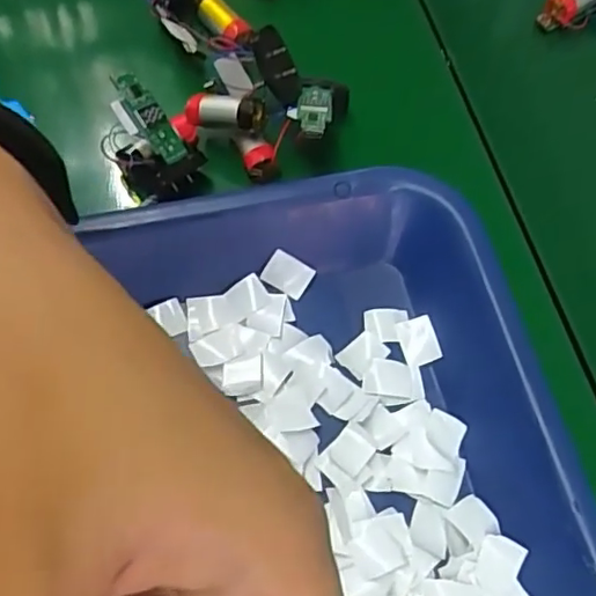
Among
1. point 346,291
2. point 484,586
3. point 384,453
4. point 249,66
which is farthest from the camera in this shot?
point 249,66

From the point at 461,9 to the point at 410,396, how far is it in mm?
406

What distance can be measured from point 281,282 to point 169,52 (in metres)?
0.297

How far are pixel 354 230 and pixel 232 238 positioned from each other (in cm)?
5.3

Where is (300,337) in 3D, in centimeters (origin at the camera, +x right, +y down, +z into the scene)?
(0.1, 1.6, 27.3)

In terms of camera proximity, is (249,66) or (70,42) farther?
(70,42)

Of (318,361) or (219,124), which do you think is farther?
(219,124)

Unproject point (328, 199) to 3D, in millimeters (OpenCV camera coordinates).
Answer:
(13, -41, 272)

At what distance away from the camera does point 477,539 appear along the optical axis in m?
0.231

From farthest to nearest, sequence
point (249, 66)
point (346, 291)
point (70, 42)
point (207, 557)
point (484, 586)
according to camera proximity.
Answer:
point (70, 42) > point (249, 66) > point (346, 291) > point (484, 586) > point (207, 557)

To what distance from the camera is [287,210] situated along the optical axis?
0.270 m

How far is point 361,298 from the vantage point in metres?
0.281

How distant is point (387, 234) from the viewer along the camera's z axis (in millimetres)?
284

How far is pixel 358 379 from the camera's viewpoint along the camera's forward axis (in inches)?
10.44

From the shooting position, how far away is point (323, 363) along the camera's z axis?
264 millimetres

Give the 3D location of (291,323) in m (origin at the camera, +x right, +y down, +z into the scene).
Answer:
(-0.003, 0.011, 0.274)

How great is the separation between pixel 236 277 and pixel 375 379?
0.238 feet

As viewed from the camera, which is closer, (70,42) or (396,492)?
(396,492)

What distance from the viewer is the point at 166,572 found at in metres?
0.108

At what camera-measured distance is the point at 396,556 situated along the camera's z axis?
0.231 m

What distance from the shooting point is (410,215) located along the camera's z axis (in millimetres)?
275

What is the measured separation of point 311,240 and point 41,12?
31.8 centimetres
